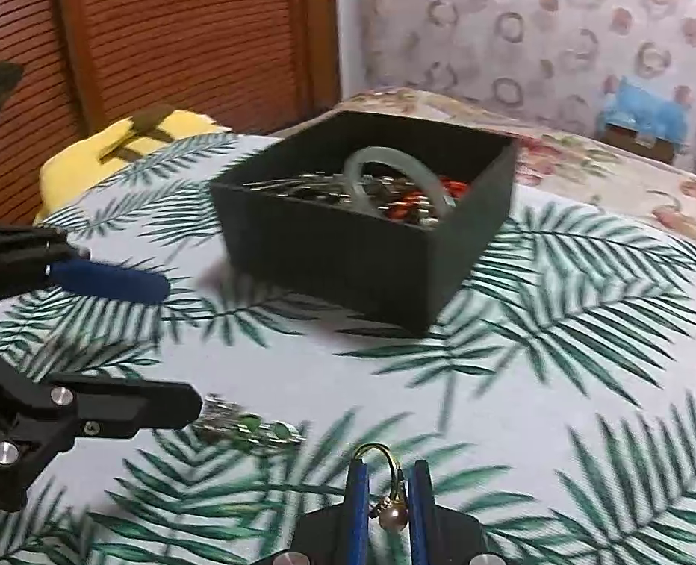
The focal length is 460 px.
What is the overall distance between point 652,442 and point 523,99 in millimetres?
2083

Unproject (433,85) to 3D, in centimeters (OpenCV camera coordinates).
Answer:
(39.6, -99.0, 211.0)

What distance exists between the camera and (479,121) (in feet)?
4.278

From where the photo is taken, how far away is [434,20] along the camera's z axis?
6.262 ft

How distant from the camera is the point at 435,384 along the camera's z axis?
0.185 meters

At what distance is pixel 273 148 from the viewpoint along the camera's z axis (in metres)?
0.268

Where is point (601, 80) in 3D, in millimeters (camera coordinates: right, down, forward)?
(1050, -926, 1642)

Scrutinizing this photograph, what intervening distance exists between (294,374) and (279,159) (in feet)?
0.458

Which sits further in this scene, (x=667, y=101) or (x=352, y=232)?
(x=667, y=101)

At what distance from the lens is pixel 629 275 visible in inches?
9.14

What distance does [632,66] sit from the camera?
5.002 ft

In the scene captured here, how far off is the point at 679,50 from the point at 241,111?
170.2 cm

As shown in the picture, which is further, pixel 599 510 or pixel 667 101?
pixel 667 101

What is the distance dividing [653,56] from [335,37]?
4.903 feet

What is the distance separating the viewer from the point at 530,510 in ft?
0.443

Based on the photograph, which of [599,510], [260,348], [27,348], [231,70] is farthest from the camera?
[231,70]

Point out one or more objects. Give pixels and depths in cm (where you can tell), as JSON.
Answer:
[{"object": "gold ring", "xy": [382, 482]}, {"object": "leaf-print table", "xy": [651, 381], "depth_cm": 17.1}, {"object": "pale green bangle", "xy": [398, 177]}]

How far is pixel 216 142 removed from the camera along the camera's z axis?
1.520 ft
